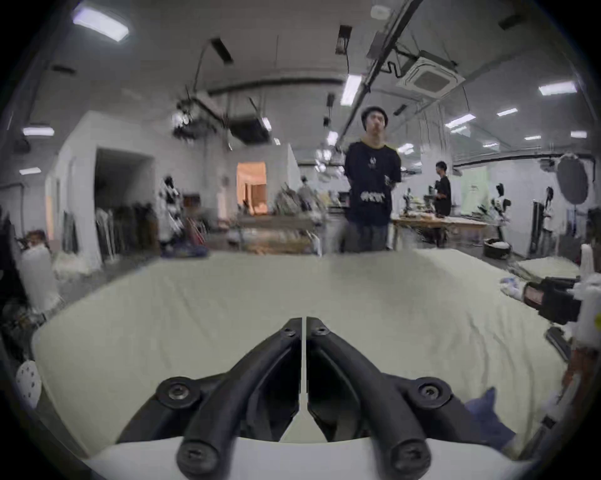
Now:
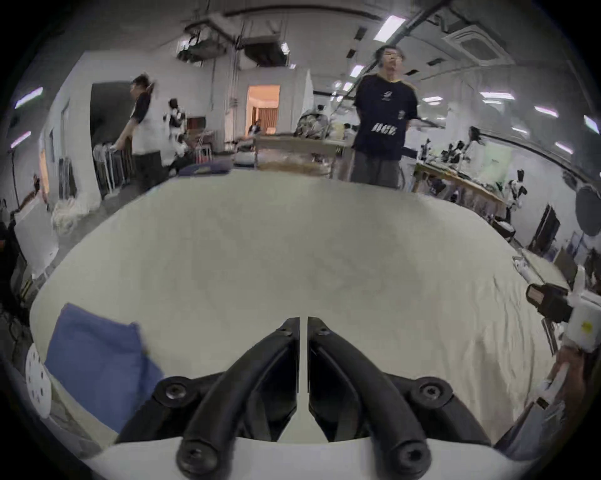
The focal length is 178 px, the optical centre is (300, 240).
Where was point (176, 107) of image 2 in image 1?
[171, 184]
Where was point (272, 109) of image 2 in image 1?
[261, 185]
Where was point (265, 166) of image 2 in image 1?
[250, 244]
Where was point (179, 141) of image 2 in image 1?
[175, 218]
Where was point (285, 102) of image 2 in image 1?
[272, 177]
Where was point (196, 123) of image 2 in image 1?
[191, 201]
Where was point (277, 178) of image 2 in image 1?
[249, 260]
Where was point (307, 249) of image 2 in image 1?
[251, 327]
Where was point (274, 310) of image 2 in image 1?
[209, 373]
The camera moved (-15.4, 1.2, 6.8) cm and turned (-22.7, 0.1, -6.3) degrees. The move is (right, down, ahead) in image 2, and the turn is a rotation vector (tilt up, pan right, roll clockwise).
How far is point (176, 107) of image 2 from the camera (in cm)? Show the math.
Same point in image 1: (171, 184)
Lens distortion: too large to triangulate
Depth by eye ≈ 214.7 cm
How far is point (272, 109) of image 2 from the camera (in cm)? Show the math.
Same point in image 1: (261, 185)
Lens distortion: too large to triangulate
Depth by eye ≈ 496.8 cm
